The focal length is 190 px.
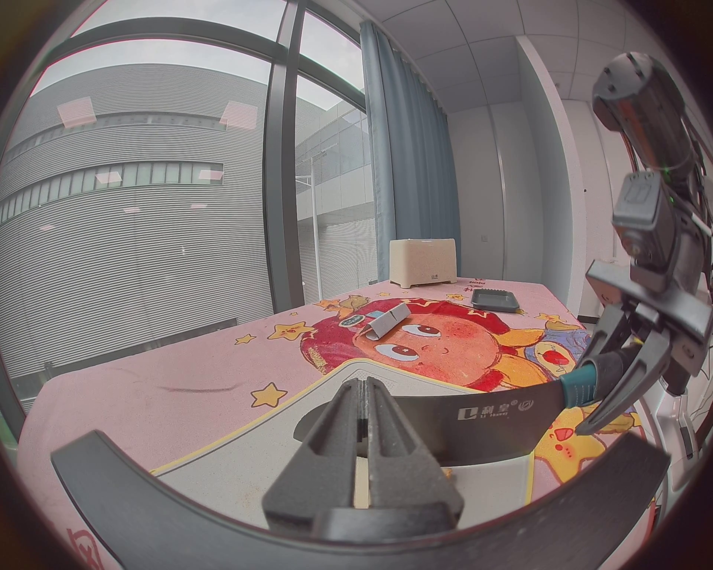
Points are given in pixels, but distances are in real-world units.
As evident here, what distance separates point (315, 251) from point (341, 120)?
926 mm

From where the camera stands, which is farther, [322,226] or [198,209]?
[322,226]

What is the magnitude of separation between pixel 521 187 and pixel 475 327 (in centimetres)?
270.2

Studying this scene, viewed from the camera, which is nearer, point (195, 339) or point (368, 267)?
point (195, 339)

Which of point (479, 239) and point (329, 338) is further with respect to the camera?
point (479, 239)

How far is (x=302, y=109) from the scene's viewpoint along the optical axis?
819 millimetres

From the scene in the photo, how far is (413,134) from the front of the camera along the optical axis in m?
1.17

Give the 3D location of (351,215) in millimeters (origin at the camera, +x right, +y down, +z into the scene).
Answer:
(-31, -442, 1185)

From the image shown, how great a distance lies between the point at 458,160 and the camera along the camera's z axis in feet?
7.21

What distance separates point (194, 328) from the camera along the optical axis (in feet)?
2.00

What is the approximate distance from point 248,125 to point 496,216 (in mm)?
2703

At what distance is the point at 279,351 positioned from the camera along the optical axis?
0.838 ft

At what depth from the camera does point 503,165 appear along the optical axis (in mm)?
1852

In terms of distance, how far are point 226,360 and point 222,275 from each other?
60.7 cm

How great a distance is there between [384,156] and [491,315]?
3.412 feet

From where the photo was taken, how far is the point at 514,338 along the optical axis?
9.30 inches

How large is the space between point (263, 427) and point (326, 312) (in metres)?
0.30

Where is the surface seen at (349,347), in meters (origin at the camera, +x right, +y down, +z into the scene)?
(-0.010, 0.089, 0.266)

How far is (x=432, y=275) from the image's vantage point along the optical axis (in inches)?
24.83

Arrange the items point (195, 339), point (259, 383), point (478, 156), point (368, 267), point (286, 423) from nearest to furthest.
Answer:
point (286, 423)
point (259, 383)
point (195, 339)
point (368, 267)
point (478, 156)

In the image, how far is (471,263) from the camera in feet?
7.88

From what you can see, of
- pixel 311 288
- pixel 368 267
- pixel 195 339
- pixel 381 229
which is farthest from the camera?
pixel 368 267

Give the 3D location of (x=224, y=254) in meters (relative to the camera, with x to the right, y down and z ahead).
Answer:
(-0.535, -0.124, 0.683)
